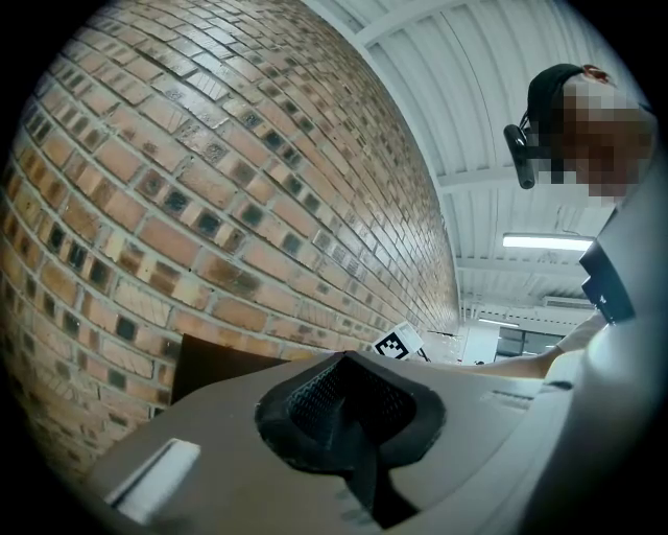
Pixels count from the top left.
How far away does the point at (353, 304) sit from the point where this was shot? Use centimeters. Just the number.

52.0

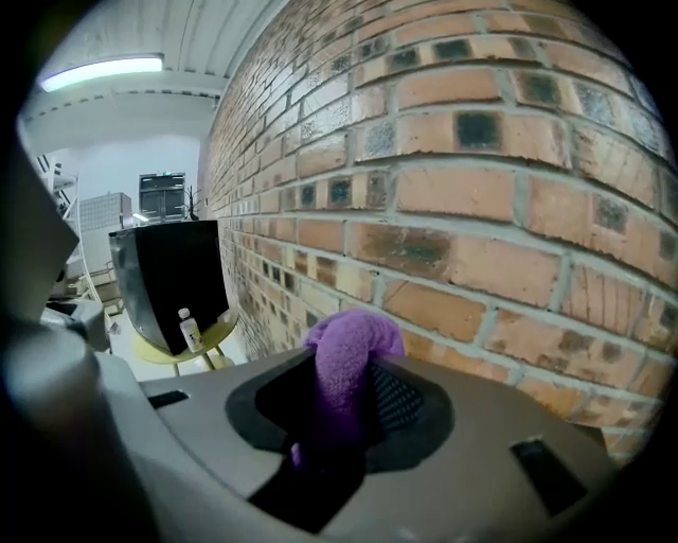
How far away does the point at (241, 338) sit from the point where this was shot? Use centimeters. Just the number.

112.2

